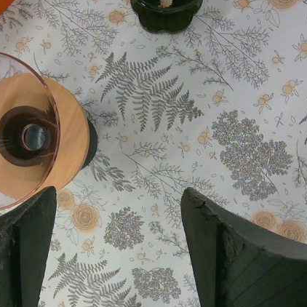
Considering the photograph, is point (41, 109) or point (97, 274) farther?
point (97, 274)

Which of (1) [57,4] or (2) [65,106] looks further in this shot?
(1) [57,4]

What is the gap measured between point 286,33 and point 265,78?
0.217 feet

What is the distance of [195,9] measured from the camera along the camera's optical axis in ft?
1.288

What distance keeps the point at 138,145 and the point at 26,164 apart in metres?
0.177

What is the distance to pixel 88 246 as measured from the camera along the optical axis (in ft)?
1.334

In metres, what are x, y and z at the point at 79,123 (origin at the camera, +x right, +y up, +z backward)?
(-0.069, 0.028, -0.262)

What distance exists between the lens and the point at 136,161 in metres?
0.407

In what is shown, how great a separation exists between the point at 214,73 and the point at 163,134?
4.31 inches

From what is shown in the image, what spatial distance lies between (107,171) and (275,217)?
0.243 m

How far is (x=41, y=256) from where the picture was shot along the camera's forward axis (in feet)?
0.381

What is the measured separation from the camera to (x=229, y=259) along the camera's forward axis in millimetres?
88

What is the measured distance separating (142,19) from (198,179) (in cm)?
23.4

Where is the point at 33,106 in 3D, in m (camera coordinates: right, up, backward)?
(-0.114, 0.045, -0.261)

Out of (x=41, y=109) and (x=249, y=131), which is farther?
(x=249, y=131)

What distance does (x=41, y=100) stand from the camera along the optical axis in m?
0.260

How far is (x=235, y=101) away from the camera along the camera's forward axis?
16.09 inches

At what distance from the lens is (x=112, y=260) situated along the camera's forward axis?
0.407 m

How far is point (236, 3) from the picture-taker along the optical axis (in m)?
0.408

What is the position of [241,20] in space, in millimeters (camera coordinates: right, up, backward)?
(119, 182, -408)

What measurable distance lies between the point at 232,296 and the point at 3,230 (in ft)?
0.237
